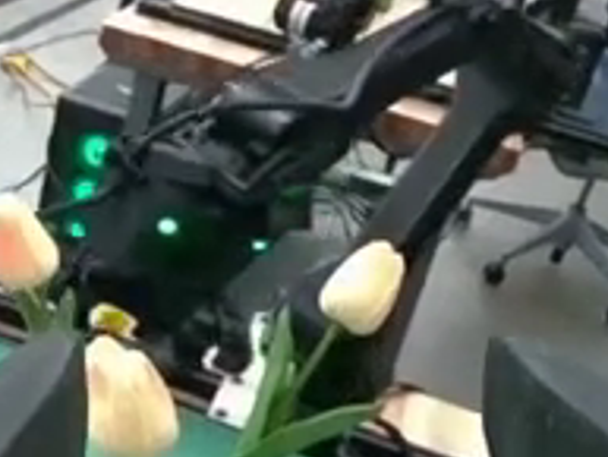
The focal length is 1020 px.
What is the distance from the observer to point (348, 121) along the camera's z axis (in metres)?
0.625

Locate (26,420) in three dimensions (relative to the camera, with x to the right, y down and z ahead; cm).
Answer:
(-2.2, 1.5, 7.9)

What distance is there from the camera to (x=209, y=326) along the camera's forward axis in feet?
2.299

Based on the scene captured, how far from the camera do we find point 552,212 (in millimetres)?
3627

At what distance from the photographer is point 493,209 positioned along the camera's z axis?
3.625m

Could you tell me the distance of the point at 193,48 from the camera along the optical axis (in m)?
1.838

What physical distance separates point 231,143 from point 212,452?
1.023ft

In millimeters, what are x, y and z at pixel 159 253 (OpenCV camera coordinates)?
(-89, 15, 616)

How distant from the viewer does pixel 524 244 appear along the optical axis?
3378 millimetres

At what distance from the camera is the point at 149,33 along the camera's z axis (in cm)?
184.7

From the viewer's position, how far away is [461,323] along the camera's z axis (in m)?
3.005

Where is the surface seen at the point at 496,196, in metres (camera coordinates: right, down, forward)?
(0.670, -0.114, 3.721)

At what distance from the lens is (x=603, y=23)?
7.952 ft
